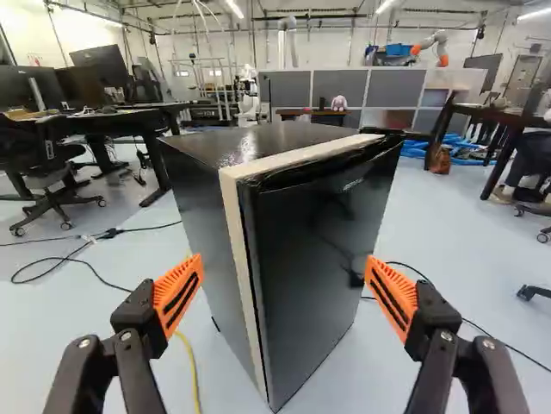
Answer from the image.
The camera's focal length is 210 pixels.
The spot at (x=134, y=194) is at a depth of 2085 millimetres.
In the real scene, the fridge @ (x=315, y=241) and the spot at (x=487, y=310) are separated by 1172 millimetres, point to point.
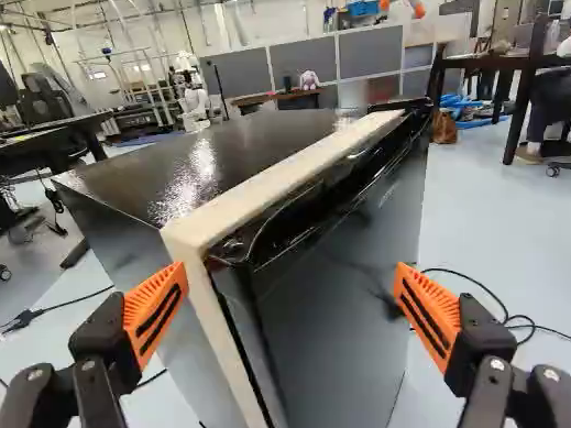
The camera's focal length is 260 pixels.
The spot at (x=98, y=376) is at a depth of 100 millimetres.
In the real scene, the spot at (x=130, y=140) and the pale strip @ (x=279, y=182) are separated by 6248 millimetres, point to point.
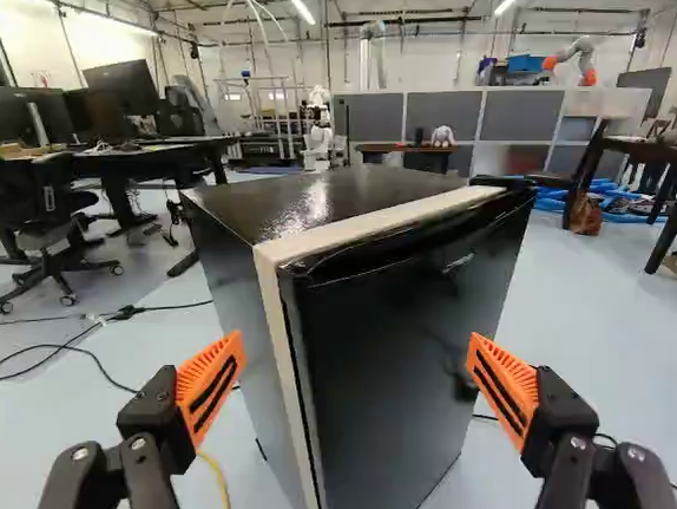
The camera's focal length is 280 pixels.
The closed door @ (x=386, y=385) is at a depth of 359 millimetres.
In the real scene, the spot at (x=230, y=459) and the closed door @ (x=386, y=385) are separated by 752 millimetres, point to point.
